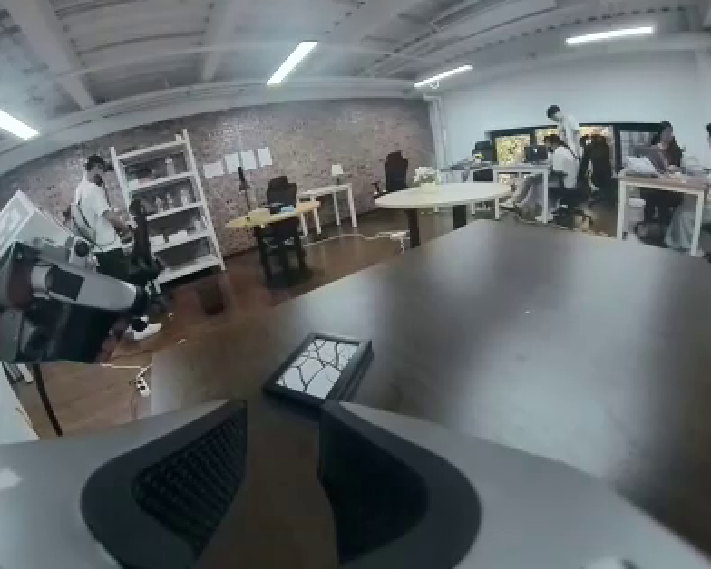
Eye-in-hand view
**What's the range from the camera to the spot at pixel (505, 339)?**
Roughly 40.6 centimeters from the viewpoint.

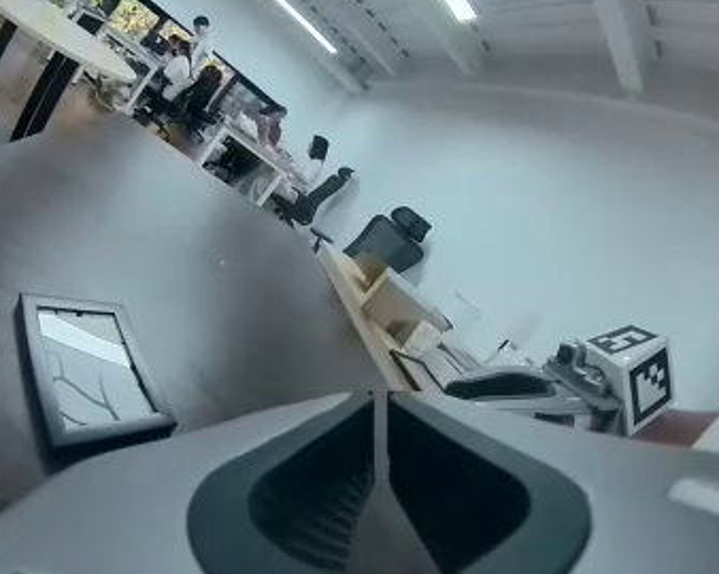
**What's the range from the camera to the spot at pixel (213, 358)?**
Roughly 37.9 centimeters from the viewpoint.

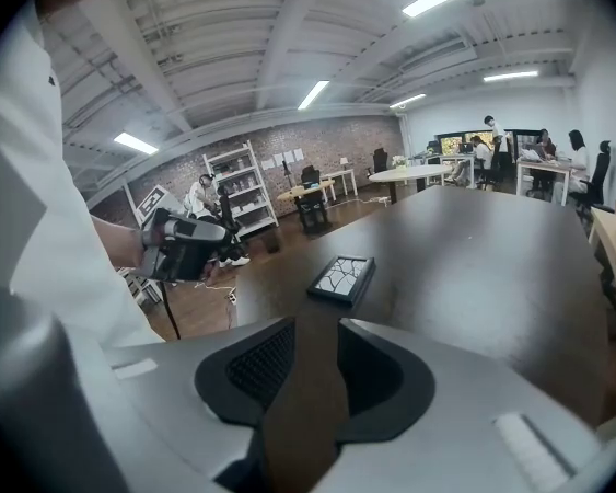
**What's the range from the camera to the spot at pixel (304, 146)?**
Roughly 384.9 centimeters from the viewpoint.

